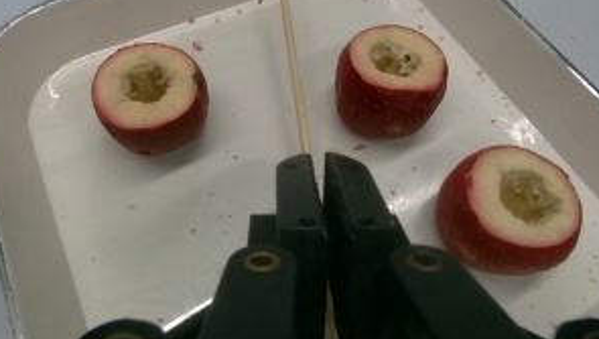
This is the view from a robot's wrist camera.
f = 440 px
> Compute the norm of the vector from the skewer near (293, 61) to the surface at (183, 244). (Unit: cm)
Roughly 6.3 cm.
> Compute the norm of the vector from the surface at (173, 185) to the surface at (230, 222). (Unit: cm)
Roughly 1.8 cm.
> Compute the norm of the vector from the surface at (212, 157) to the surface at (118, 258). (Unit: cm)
Roughly 3.6 cm.
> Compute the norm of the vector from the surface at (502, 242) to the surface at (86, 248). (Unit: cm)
Roughly 9.6 cm.
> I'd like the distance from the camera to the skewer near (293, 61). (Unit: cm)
Depth: 13.3 cm.
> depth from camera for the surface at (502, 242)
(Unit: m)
Around 0.097 m.
